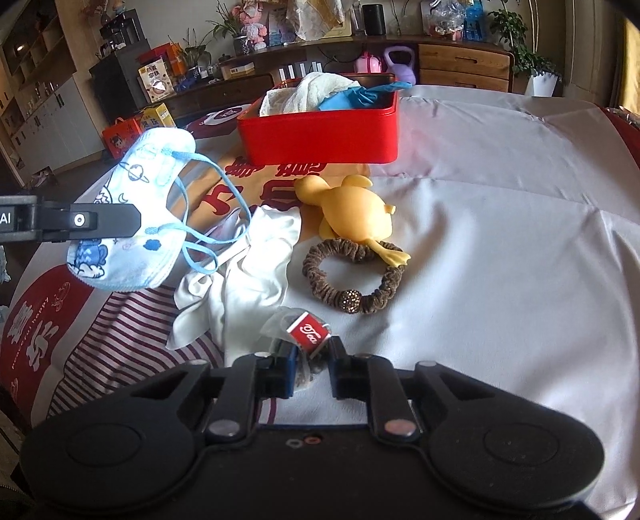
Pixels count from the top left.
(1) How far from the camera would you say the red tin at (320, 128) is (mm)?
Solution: 290 mm
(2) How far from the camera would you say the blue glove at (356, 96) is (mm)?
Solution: 311 mm
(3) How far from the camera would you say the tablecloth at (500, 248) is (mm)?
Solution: 200 mm
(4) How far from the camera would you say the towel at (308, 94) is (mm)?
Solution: 330 mm
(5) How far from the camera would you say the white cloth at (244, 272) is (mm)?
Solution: 203 mm
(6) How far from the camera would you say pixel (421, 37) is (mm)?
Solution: 1188 mm
